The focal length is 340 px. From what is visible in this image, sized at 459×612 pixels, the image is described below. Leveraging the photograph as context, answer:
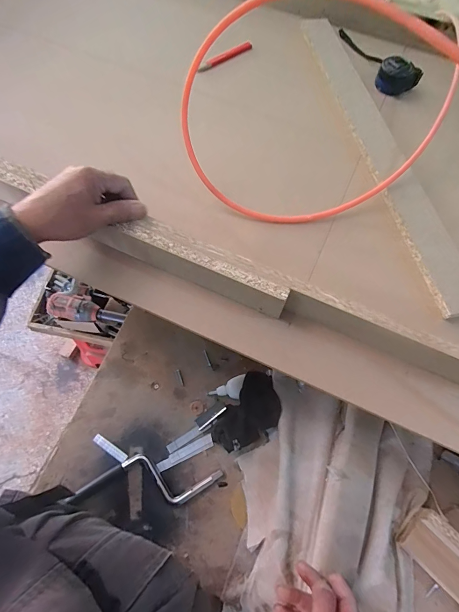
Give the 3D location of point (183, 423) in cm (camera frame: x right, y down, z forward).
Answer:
(-7.8, 20.0, 57.9)

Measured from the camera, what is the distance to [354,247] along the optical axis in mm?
476

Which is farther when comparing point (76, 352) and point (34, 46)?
point (76, 352)

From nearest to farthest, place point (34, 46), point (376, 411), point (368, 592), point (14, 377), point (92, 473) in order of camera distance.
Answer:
1. point (376, 411)
2. point (368, 592)
3. point (92, 473)
4. point (34, 46)
5. point (14, 377)

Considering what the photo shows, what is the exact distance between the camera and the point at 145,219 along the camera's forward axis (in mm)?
418

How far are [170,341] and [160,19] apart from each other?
72.9 cm

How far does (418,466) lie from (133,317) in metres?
0.55

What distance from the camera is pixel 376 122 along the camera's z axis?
58.2 centimetres

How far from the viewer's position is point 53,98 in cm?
82.7

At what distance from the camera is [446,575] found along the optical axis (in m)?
0.50

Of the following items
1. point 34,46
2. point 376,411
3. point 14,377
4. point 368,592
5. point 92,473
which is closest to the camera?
point 376,411

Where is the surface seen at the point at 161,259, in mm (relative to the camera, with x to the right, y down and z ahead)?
(-86, -60, 429)

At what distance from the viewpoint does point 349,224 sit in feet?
1.62

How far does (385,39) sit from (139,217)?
685mm

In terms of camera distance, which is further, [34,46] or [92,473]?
[34,46]

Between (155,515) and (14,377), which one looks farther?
(14,377)

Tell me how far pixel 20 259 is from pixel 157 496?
1.318 ft

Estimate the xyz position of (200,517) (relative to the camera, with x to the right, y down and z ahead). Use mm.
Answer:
(-44, 327, 523)

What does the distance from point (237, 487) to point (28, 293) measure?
1445mm

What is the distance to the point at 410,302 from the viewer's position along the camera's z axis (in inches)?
17.66

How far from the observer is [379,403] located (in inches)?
15.50

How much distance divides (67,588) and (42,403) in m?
1.35

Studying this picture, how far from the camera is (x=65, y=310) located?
0.88 metres
